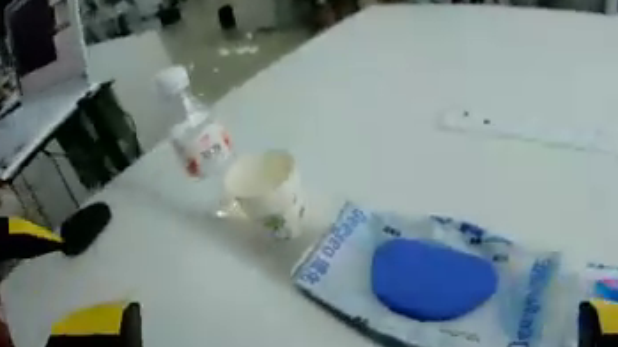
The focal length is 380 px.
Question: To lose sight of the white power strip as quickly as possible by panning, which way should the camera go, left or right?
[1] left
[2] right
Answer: [1]

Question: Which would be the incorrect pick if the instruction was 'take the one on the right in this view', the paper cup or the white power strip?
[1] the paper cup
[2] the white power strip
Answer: [1]

